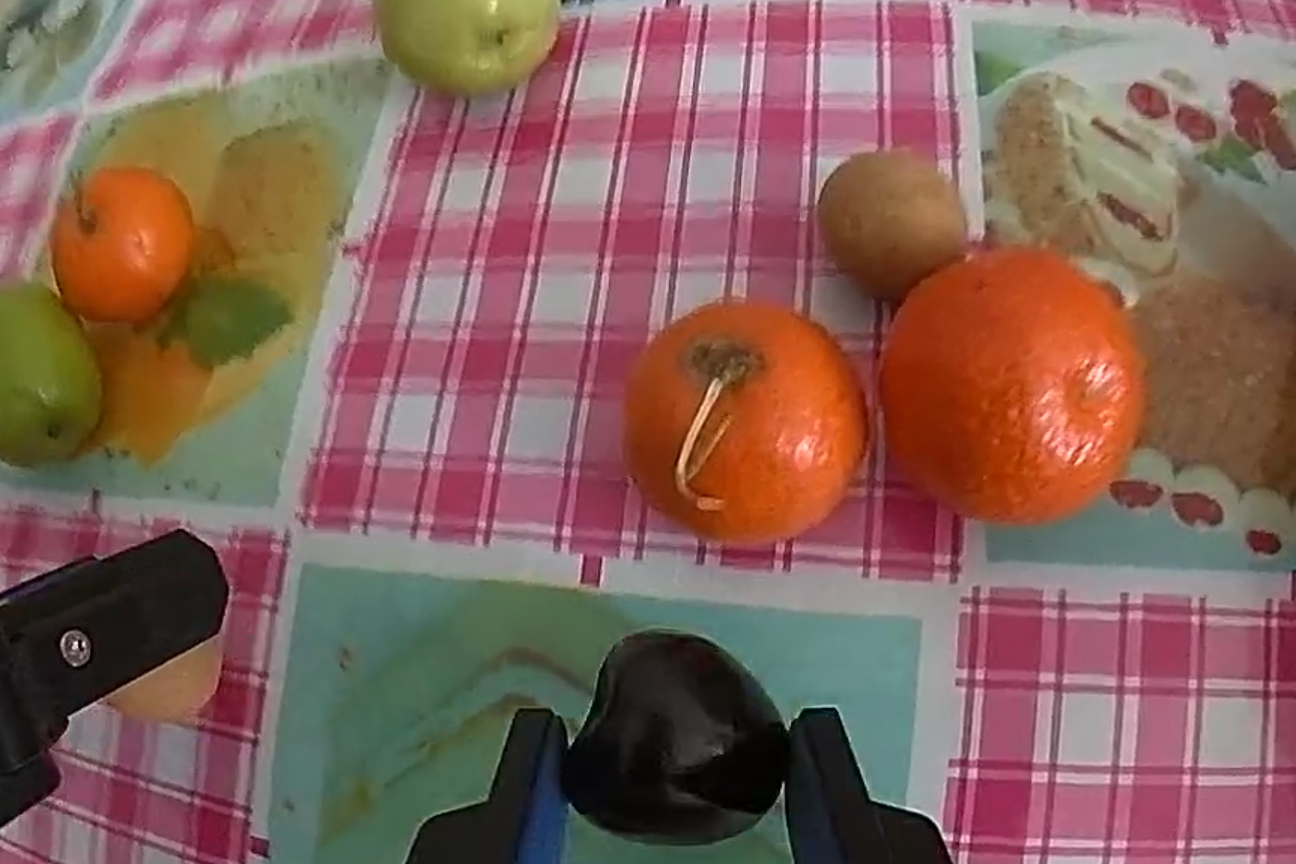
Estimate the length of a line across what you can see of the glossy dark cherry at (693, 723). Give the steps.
True size: about 2.8 cm
Edge pixels: (644, 843), (724, 649)
Apparent size = sqrt((724 - 644)^2 + (843 - 649)^2) = 210 px
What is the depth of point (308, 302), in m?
0.184
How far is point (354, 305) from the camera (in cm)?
18.1
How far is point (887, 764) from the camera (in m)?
0.138
